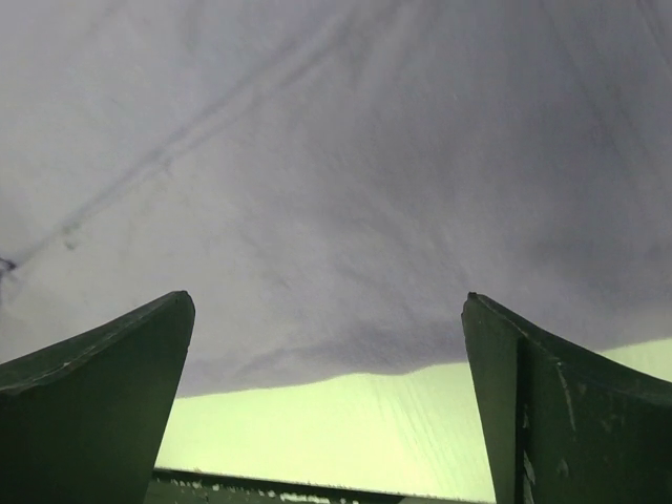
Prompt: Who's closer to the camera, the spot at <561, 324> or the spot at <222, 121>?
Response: spot at <561, 324>

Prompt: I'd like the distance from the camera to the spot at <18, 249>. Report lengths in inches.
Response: 12.8

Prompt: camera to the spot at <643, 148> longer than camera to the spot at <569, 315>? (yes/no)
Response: No.

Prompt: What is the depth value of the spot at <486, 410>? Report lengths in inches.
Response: 4.8

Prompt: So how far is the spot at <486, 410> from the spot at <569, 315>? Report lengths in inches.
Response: 2.7

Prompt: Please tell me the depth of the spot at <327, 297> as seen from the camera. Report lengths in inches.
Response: 8.5

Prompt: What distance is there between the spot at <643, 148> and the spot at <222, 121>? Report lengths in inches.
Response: 6.3

